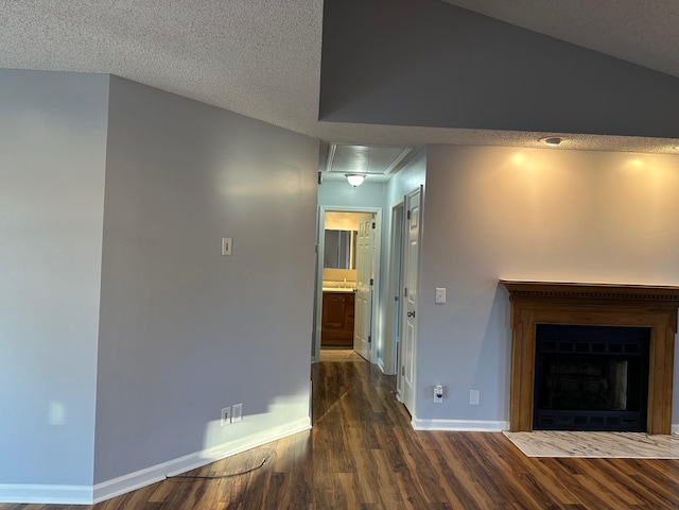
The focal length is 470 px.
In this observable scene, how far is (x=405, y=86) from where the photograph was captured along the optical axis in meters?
3.31

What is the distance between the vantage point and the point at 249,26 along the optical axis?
2.01 meters

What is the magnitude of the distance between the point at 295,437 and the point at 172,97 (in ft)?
8.22

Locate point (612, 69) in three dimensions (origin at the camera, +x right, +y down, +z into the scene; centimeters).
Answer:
(198, -134, 341)

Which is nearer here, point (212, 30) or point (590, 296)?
point (212, 30)

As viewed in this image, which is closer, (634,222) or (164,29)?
(164,29)

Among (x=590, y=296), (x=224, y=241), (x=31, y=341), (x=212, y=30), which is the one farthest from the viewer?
(x=590, y=296)

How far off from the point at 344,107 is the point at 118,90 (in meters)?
1.42

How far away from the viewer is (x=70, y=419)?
2535mm

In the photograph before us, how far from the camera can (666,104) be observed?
3.39 m

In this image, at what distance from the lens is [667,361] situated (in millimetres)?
3771

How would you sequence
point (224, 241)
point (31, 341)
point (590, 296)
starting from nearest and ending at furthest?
point (31, 341) < point (224, 241) < point (590, 296)

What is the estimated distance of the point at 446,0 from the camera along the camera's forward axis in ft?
10.9

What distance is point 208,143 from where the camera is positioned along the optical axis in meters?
3.02

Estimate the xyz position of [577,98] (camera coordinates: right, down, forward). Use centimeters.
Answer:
(171, -113, 339)

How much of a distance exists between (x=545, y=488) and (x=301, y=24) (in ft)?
9.49

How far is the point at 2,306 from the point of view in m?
2.50

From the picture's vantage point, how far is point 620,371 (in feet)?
12.8

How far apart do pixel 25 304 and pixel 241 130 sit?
1653mm

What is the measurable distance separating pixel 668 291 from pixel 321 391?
10.3 feet

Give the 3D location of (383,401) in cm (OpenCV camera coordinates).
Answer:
(42, 139, 448)

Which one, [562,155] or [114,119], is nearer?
[114,119]

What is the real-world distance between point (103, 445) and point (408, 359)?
254 centimetres
